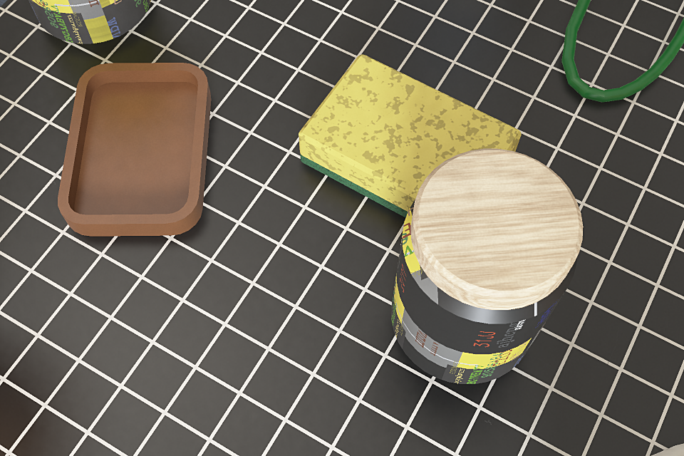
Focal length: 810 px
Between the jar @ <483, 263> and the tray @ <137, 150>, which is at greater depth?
the tray
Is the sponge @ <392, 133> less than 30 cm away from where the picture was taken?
no
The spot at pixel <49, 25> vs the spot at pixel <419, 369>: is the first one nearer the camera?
no
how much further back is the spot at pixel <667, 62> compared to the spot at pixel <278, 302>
6.0 cm
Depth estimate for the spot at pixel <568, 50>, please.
45.1 cm
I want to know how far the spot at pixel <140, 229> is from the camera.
39.9 cm
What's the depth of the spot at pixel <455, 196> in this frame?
29.8 cm
